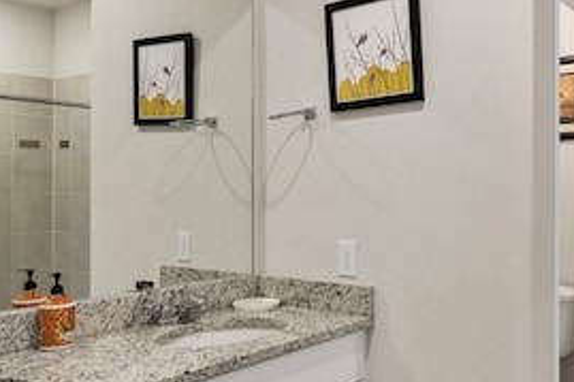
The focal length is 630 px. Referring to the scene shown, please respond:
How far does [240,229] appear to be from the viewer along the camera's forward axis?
7.89 ft

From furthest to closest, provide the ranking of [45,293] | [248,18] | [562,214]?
[562,214], [248,18], [45,293]

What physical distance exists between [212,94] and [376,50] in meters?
0.65

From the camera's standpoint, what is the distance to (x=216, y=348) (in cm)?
173

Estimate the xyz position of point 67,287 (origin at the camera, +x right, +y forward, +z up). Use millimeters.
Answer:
(-610, 2041, -282)

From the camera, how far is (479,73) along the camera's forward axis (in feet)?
5.83

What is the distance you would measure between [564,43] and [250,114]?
1.97 meters

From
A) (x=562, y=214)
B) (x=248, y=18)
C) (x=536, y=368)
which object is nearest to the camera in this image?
(x=536, y=368)

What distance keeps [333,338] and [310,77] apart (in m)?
0.91

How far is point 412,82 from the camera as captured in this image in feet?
6.30

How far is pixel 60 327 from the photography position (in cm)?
188

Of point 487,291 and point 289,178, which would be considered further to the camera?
point 289,178

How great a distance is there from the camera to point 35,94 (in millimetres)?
2012

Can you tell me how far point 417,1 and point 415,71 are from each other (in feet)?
0.72

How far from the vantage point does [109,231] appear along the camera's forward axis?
7.06ft

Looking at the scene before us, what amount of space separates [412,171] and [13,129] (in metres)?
1.13

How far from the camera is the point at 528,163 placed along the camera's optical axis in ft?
5.43

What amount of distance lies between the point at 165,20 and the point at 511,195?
1315 mm

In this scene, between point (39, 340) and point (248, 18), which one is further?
point (248, 18)

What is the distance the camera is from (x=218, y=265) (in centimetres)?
236

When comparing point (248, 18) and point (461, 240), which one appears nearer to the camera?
point (461, 240)

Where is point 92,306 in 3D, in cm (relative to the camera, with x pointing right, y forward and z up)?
(-54, 203, -34)

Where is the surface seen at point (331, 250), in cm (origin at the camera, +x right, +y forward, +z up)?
(17, 219, -21)
